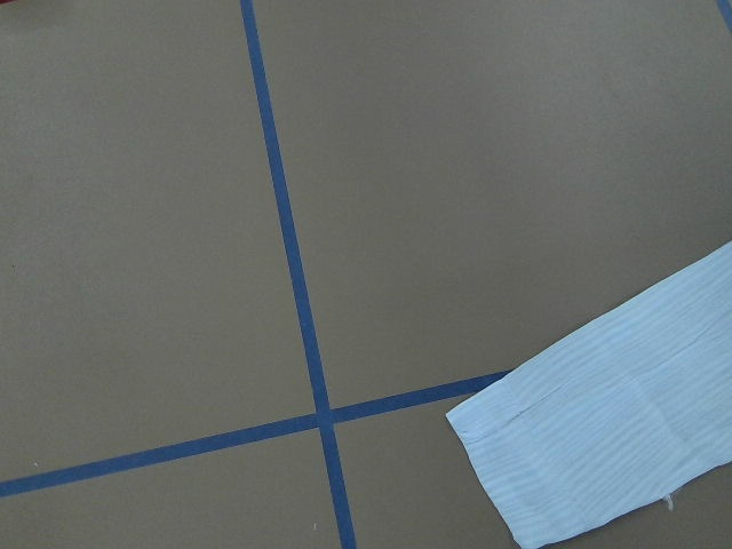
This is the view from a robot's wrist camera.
Tell me the distance from the viewpoint to point 248,454.
(A) 0.364 m (B) 0.227 m
-> A
I'd like the distance from the camera to point 359,79.
(A) 0.267 m (B) 0.696 m (C) 1.123 m (D) 0.431 m
-> D
what is distance of point 625,318 to the camera
(A) 0.382 m (B) 0.588 m (C) 0.248 m
-> A
